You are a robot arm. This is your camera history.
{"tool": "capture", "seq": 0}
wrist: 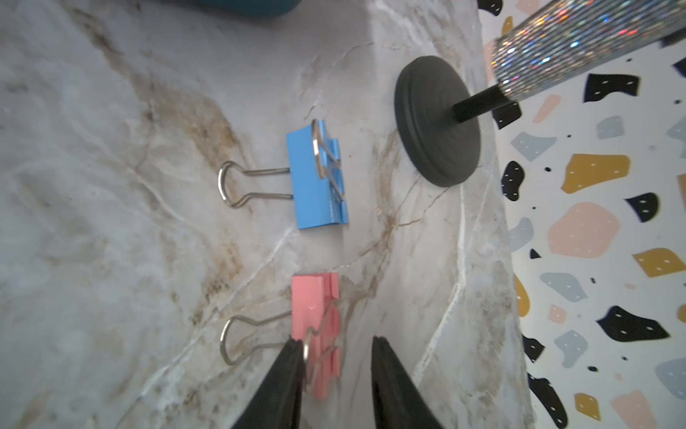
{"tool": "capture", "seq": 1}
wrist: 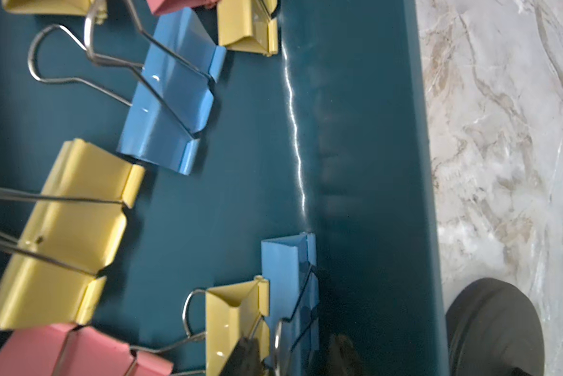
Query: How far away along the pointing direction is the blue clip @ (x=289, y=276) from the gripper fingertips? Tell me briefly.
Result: Still 4.0cm.
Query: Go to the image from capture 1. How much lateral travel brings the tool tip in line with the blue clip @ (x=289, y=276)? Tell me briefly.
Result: 0.3cm left.
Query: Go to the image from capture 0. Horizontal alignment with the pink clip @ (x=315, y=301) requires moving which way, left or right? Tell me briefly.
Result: Left, that's it.
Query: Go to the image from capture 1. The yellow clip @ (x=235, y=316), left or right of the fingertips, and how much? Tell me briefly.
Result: 2.2cm left.
